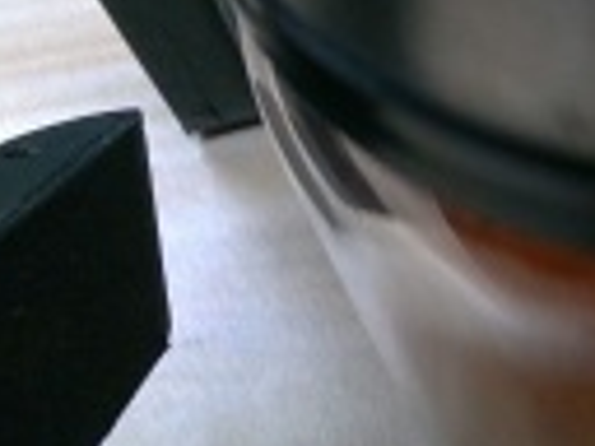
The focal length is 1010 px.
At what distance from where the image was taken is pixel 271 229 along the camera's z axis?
201 millimetres

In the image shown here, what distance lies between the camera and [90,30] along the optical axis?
0.217m

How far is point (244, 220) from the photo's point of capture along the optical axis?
0.665 ft

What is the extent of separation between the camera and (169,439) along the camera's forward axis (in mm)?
189
